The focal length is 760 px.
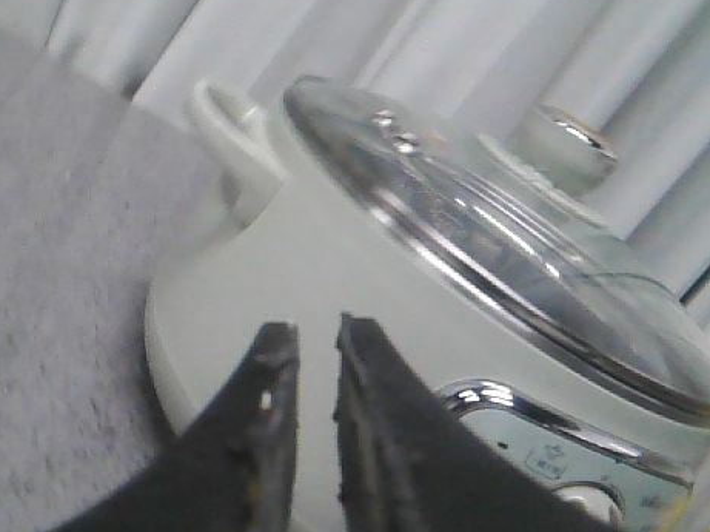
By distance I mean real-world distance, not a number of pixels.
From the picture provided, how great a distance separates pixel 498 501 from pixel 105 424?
278 millimetres

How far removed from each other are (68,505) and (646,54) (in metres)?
0.65

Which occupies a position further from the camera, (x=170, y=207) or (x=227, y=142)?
(x=170, y=207)

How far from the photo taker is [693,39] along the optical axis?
29.92 inches

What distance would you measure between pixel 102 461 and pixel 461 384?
0.14 metres

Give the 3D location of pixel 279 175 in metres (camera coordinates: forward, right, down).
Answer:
(0.284, -0.029, -0.034)

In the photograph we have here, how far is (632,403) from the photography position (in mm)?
265

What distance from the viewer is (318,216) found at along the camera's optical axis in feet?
0.89

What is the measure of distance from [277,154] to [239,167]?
0.02 meters

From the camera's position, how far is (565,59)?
2.381 ft

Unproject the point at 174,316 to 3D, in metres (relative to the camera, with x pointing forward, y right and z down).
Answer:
(0.312, -0.074, 0.021)

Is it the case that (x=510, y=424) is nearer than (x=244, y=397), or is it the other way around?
(x=244, y=397)

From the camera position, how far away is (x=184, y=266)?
32.3 centimetres

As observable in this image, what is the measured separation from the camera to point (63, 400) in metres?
0.31

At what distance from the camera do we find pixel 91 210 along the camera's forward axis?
457 mm

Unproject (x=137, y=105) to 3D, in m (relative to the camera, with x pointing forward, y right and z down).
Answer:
(0.657, -0.193, -0.142)

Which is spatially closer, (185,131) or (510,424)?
(510,424)

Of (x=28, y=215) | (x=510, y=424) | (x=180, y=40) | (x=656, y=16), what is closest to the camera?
(x=510, y=424)

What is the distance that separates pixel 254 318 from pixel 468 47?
0.46m

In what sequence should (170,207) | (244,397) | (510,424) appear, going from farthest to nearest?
1. (170,207)
2. (510,424)
3. (244,397)

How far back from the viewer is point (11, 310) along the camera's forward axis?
0.34 metres

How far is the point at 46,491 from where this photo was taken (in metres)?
0.27

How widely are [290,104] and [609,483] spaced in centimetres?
18.5
